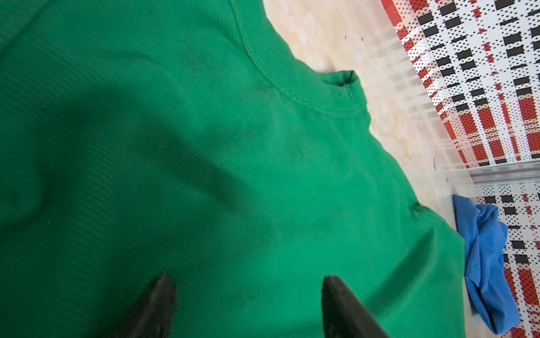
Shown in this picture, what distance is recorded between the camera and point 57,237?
0.076 m

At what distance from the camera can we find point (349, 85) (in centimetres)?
22.7

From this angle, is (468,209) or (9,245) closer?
(9,245)

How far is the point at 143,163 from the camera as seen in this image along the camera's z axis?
0.097 metres

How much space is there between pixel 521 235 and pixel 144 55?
0.936 metres

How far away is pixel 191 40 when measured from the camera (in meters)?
0.116

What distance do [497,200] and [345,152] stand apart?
80.5 centimetres

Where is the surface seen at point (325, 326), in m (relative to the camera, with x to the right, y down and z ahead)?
(0.018, 0.050, 0.101)

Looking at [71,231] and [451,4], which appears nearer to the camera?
[71,231]

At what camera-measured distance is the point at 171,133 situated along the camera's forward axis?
104 millimetres

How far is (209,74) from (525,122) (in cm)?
80.2

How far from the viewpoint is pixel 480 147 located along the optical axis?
748 millimetres

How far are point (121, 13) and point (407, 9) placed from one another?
0.543m

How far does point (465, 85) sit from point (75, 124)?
72.6cm

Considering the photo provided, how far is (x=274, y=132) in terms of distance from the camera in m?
0.147

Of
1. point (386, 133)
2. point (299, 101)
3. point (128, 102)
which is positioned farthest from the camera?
point (386, 133)

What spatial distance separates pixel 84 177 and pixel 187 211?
0.130 ft

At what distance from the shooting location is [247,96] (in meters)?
0.136

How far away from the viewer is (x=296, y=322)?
0.147 meters

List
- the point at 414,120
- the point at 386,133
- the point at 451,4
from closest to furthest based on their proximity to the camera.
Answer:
the point at 386,133 → the point at 414,120 → the point at 451,4

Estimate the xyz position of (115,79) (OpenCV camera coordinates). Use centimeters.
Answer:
(-5.5, -3.0, 8.8)

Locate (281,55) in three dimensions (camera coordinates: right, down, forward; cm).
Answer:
(0.7, -6.5, 16.2)

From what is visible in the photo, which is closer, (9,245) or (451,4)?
(9,245)
